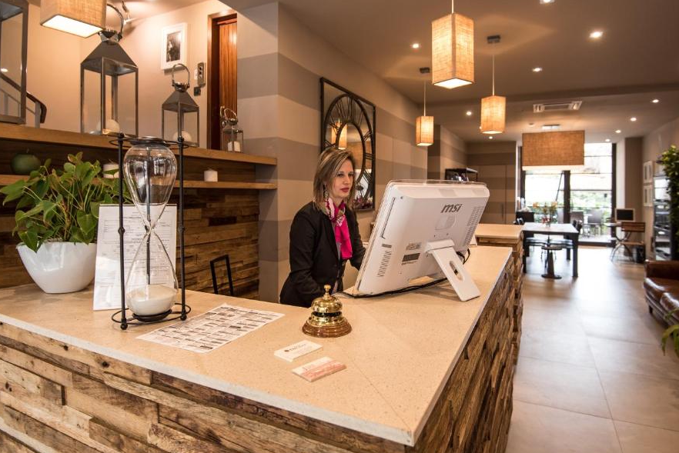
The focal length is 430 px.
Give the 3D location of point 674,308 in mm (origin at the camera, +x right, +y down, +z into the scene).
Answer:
(3083, 750, 3864)

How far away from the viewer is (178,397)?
2.94 feet

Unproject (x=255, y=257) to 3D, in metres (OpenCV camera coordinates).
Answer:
(-0.75, 0.28, 3.86)

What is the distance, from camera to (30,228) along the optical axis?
132 cm

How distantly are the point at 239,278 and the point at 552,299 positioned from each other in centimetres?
443

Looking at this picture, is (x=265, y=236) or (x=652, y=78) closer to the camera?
(x=265, y=236)

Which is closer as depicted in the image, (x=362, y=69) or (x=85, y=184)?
(x=85, y=184)

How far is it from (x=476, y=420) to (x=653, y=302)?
14.8ft

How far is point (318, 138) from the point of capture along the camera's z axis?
4.31m

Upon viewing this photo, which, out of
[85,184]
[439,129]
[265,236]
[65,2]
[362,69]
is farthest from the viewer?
[439,129]

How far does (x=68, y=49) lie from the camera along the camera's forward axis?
5.31m

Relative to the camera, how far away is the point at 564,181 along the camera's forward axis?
13638 millimetres

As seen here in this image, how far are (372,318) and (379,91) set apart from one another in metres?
5.08

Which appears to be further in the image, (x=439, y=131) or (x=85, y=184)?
(x=439, y=131)

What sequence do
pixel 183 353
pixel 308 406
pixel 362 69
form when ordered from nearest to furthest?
pixel 308 406, pixel 183 353, pixel 362 69

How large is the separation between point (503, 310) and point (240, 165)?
7.82 ft

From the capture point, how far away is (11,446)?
1.26 metres

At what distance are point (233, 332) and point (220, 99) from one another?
148 inches

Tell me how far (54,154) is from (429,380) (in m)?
2.28

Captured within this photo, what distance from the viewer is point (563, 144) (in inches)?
325

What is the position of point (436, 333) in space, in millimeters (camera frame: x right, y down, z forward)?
(253, 278, 1102)

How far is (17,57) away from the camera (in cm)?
193

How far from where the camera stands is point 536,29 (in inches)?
166
